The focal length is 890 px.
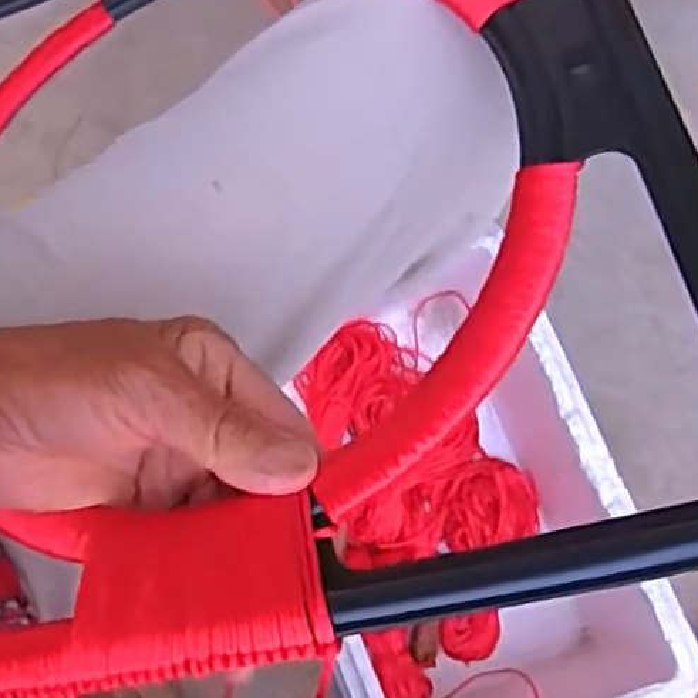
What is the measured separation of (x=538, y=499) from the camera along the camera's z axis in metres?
0.737

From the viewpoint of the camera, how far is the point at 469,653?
27.26 inches

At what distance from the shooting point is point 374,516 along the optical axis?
0.695 meters

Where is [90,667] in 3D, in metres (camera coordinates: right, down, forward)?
(-0.077, 0.094, 0.259)

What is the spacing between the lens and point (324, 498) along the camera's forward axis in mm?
264

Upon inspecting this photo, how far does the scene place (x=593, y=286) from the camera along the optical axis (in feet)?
2.630

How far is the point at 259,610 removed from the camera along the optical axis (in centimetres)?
26.0

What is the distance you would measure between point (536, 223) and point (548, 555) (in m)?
0.098

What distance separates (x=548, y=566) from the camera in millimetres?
238

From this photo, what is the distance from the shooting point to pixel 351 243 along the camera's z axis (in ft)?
1.203

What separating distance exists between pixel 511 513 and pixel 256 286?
1.344ft

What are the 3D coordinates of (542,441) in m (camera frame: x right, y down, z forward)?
(0.152, 0.073, 0.743)

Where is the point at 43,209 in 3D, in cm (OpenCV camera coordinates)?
(-12.4, -5.6, 34.4)

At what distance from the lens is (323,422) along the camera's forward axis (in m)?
0.714
